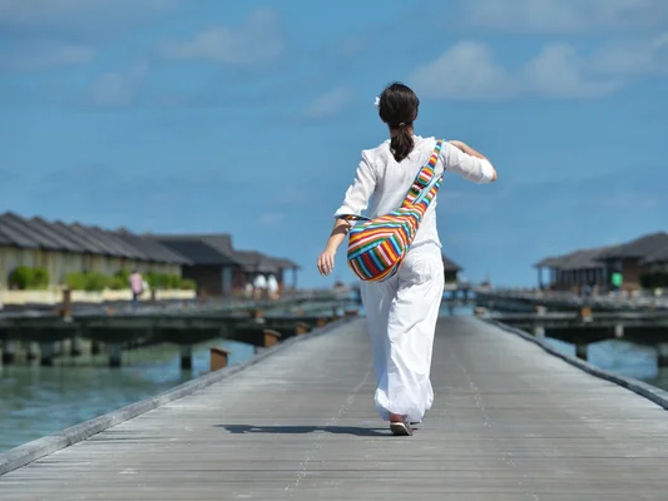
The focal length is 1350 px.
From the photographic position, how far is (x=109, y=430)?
9.67 m

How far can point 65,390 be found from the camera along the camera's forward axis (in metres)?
34.8

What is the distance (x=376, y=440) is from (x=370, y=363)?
10794mm

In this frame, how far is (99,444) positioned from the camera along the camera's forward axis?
882cm

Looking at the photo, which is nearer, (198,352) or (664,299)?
(198,352)

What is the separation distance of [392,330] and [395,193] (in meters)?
0.89

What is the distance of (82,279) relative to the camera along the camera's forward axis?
71.2 metres

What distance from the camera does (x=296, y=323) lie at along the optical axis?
39148 mm

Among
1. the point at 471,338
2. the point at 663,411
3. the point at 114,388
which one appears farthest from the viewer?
the point at 114,388

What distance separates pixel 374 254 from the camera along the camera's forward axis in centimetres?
827

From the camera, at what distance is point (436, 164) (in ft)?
28.9

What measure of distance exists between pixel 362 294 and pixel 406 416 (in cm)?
88

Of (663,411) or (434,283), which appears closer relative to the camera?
(434,283)

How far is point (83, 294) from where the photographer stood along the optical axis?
7120 cm

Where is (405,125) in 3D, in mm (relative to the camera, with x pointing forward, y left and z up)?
(8825, -468, 817)

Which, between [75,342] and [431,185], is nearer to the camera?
[431,185]

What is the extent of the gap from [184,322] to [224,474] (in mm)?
31073

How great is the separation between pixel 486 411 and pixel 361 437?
2509 mm

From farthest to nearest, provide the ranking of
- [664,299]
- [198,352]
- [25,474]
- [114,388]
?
[664,299] → [198,352] → [114,388] → [25,474]

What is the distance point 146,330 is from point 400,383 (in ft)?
101

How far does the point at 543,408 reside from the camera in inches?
456

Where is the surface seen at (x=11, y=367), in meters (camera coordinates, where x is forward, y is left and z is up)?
(43.38, 10.40, -3.79)

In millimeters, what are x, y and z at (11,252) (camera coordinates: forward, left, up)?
(64116, 15378, -90)
